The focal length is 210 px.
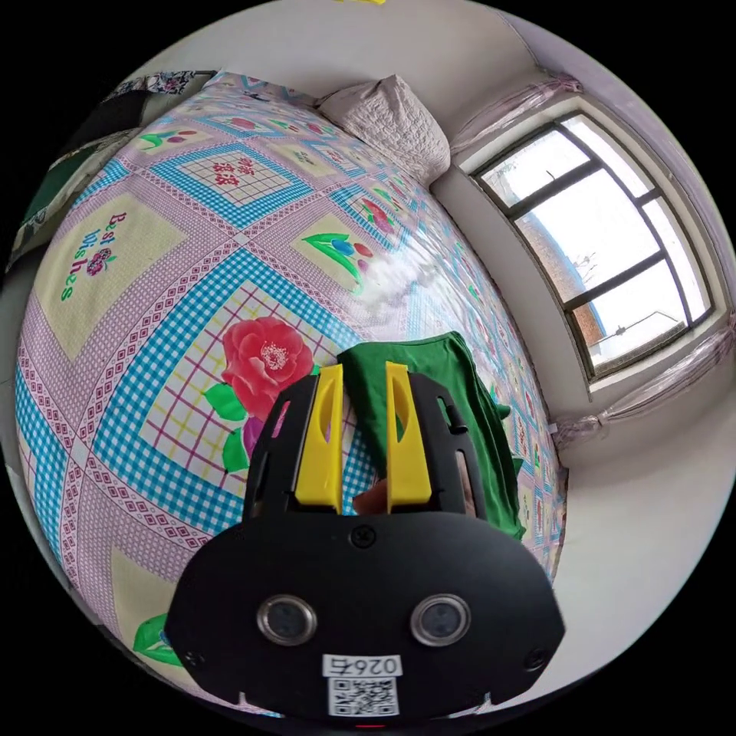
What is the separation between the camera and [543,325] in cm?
152.4

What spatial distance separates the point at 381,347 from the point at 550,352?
204.0 cm

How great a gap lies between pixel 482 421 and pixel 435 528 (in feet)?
1.42

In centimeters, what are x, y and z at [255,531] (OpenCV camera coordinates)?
(-3.1, 4.2, 4.3)

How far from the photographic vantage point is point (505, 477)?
0.41 meters

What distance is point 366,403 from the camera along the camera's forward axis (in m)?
0.23

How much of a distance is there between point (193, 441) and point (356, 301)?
268 millimetres

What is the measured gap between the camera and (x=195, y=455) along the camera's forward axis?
0.12 metres

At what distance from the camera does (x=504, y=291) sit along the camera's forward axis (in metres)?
1.69

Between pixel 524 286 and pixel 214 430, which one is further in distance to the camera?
pixel 524 286

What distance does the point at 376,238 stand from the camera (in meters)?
0.45

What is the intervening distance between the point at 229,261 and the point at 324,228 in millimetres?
208

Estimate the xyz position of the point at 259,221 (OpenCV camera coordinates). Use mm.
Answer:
(-160, -217, 239)

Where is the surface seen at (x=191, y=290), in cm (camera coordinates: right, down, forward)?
(-17.4, -8.0, 15.6)

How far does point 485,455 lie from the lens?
1.227 ft

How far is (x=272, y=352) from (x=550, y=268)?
96.11 inches

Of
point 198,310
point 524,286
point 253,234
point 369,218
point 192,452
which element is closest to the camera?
point 192,452

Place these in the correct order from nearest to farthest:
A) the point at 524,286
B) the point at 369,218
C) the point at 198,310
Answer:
the point at 198,310 → the point at 369,218 → the point at 524,286

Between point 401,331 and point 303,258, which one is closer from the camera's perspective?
point 303,258

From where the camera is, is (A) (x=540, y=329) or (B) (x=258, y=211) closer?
(B) (x=258, y=211)

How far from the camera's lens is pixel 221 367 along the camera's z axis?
0.523 feet

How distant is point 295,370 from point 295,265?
0.15 metres

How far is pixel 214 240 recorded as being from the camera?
0.604 ft
